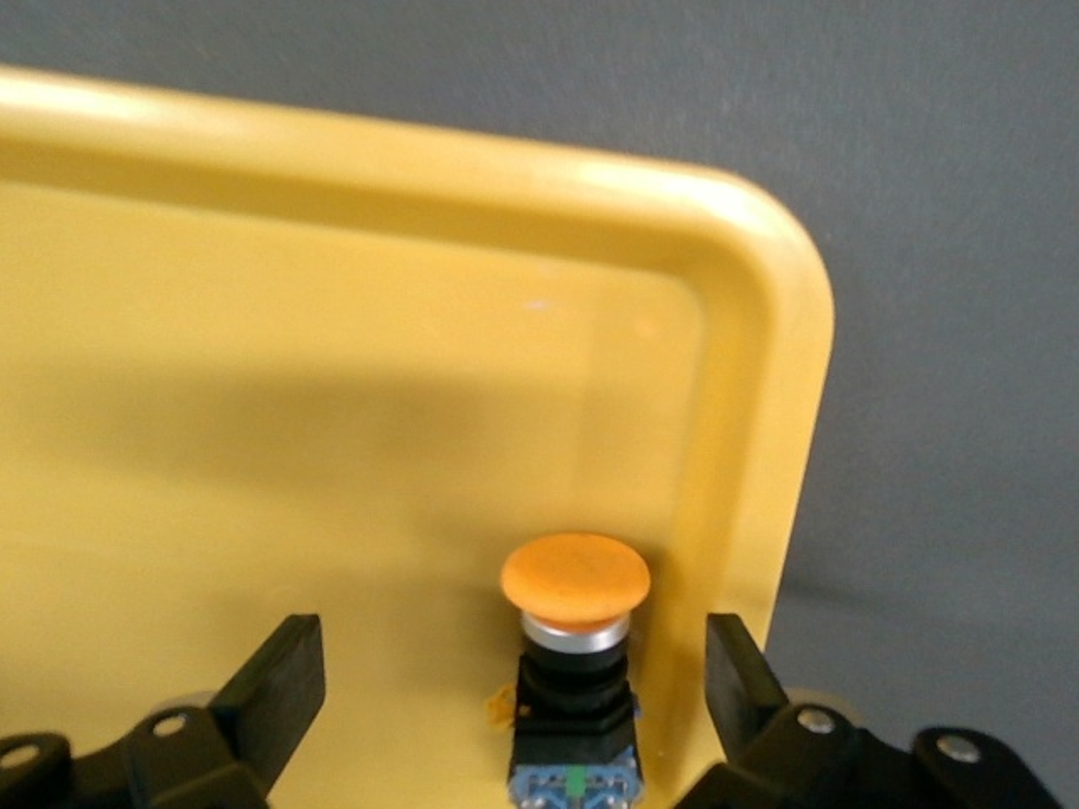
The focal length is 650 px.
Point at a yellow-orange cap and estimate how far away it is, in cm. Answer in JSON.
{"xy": [579, 582], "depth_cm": 16.5}
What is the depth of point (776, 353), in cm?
14.9
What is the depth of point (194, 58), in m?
0.166
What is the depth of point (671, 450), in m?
0.184
